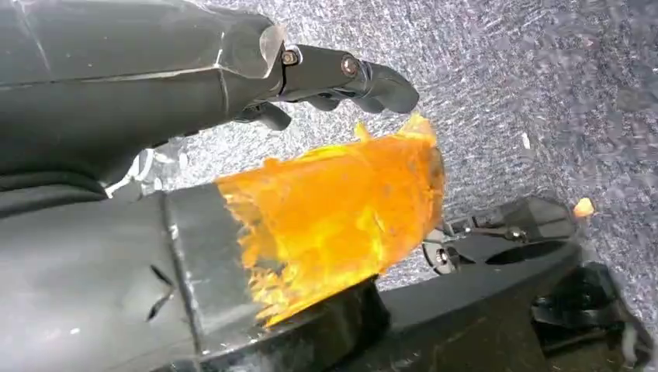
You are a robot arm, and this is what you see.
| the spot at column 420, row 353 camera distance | 11.1 cm |
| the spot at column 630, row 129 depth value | 41.3 cm |
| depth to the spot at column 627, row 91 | 41.2 cm |
